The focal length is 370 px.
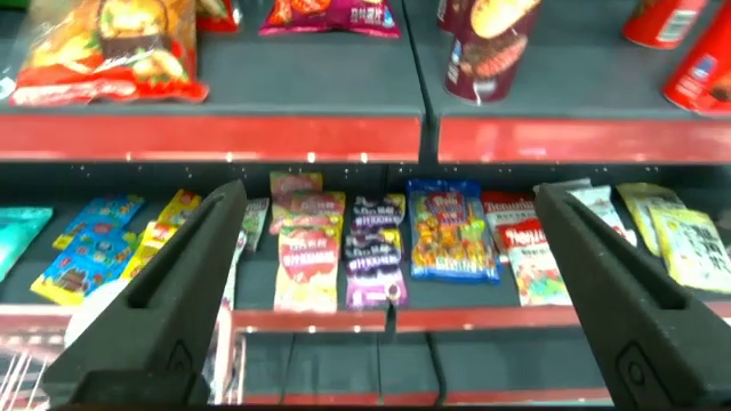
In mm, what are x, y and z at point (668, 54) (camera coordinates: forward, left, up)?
(431, -348, 185)

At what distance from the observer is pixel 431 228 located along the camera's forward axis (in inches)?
28.65

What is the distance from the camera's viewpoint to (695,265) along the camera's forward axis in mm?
713

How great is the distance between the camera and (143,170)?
0.77 m

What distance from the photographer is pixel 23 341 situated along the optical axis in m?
0.53

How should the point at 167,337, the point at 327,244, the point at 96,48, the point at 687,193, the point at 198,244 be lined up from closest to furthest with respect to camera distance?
the point at 167,337
the point at 198,244
the point at 96,48
the point at 327,244
the point at 687,193

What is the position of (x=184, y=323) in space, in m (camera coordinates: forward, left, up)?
(0.081, 0.040, -0.024)

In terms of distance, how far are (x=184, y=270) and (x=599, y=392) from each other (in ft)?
3.88

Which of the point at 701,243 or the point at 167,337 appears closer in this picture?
the point at 167,337

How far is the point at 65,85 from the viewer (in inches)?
13.15

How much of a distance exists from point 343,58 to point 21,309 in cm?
45.9

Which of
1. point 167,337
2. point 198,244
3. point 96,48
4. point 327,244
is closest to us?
point 167,337

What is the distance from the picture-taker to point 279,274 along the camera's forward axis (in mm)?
679

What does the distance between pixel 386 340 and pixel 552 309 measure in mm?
471

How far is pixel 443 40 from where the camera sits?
0.44 m

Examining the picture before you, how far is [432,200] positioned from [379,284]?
0.706 feet

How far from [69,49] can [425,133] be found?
0.33 metres

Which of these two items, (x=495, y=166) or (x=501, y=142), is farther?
(x=495, y=166)

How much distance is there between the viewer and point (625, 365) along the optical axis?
0.08 metres

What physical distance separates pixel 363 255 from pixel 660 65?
0.51 metres

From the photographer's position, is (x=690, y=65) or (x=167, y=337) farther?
(x=690, y=65)

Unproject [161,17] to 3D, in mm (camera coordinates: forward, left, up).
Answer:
(342, 191, 181)

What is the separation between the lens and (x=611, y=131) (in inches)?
13.74
